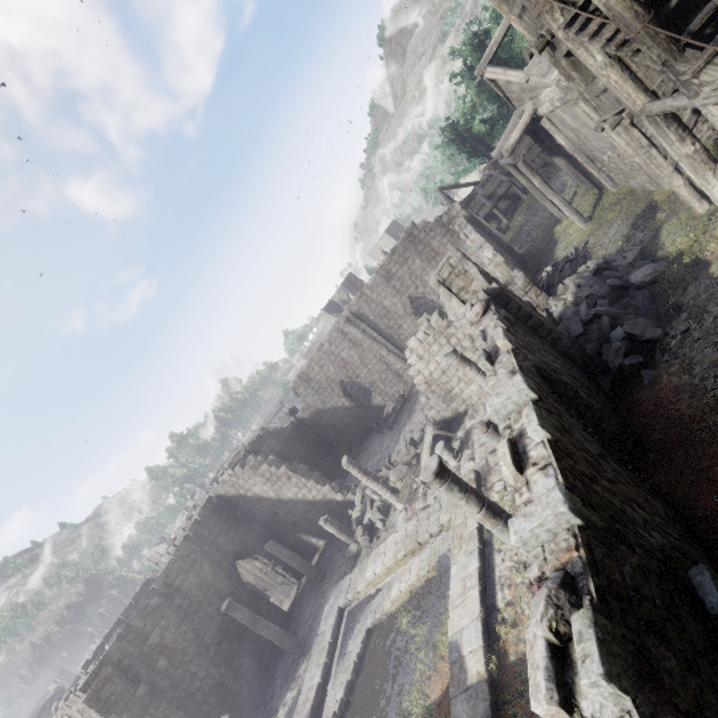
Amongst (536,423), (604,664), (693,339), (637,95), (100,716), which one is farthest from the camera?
(100,716)

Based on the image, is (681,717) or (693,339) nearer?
(681,717)

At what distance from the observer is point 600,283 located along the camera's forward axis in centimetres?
1452

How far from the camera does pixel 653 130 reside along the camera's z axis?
9.55 metres

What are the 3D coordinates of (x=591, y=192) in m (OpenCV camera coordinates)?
(12.49, -9.00, 22.12)

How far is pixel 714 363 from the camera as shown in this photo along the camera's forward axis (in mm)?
8925

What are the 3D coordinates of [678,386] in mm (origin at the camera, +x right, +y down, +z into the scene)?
(7247, 599, 9476)

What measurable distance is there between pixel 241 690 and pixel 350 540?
7.68 metres

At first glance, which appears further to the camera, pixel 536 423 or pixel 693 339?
pixel 693 339

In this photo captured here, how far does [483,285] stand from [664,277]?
5039mm

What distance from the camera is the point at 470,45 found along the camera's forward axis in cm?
2746

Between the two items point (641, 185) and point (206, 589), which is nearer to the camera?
point (641, 185)

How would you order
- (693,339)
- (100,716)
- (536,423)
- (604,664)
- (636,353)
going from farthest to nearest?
(100,716) → (636,353) → (693,339) → (536,423) → (604,664)

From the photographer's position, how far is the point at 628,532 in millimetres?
5039

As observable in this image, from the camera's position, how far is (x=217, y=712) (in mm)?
18474

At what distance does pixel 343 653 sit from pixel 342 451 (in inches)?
652

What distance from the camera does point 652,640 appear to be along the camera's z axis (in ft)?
12.3

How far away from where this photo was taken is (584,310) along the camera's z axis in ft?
45.0

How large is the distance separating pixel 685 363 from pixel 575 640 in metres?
8.82

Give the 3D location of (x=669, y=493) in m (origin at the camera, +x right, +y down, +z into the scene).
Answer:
(5.98, 2.57, 8.15)

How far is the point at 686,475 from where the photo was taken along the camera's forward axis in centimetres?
806

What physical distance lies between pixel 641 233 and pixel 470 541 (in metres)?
12.3

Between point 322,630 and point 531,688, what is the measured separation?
55.1ft
